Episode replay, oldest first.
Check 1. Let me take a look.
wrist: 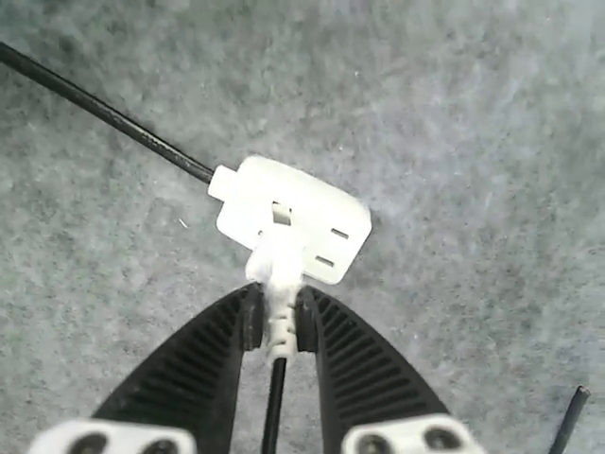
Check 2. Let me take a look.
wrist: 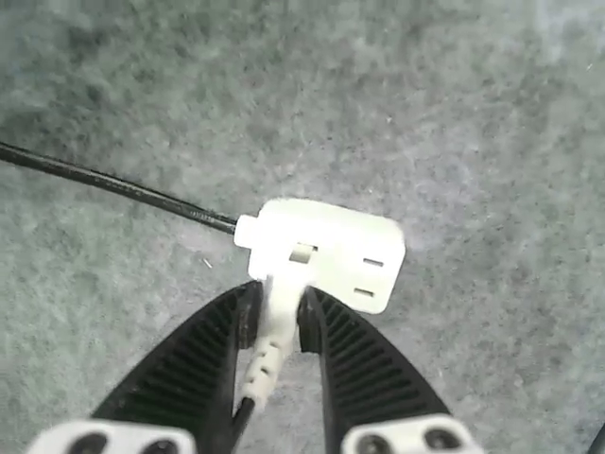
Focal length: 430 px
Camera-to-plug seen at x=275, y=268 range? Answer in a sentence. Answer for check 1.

The depth of the plug seen at x=275, y=268 is 12.9 cm.

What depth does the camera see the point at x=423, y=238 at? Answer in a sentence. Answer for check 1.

The distance from the camera to the point at x=423, y=238 comes out to 15.9 cm.

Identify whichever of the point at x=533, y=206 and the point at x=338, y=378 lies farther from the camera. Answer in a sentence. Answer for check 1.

Of the point at x=533, y=206 and the point at x=338, y=378, the more remote from the camera is the point at x=533, y=206.

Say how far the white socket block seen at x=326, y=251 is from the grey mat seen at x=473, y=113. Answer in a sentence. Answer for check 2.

The white socket block seen at x=326, y=251 and the grey mat seen at x=473, y=113 are 6.0 cm apart.

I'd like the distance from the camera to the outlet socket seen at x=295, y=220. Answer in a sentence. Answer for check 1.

The range from the camera to the outlet socket seen at x=295, y=220 is 13.7 cm.

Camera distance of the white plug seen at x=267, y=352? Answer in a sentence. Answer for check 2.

The range from the camera to the white plug seen at x=267, y=352 is 12.3 cm.

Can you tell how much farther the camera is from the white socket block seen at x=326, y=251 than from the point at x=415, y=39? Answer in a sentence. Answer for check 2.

The white socket block seen at x=326, y=251 is more remote from the camera than the point at x=415, y=39 by 2.1 cm.

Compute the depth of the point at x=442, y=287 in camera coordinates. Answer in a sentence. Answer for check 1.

Seen from the camera, the point at x=442, y=287 lies at a depth of 16.9 cm.

